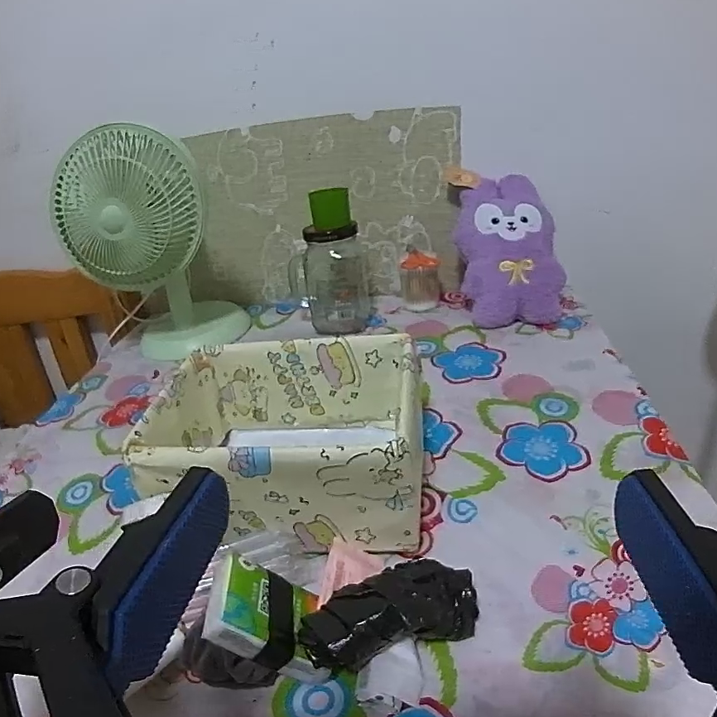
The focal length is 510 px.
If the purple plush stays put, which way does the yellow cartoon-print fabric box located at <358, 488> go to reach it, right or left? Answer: Right.
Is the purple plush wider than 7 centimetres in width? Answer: Yes.
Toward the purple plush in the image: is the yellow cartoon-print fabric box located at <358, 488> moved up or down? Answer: Up.
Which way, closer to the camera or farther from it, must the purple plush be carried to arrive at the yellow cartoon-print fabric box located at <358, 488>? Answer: Closer.
